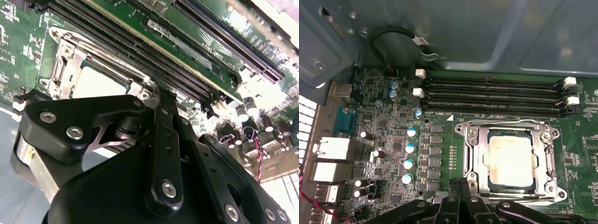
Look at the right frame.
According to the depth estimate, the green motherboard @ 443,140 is 0.177 m from the camera.
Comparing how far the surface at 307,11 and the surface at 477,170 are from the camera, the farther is the surface at 477,170.
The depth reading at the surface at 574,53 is 0.164 m.
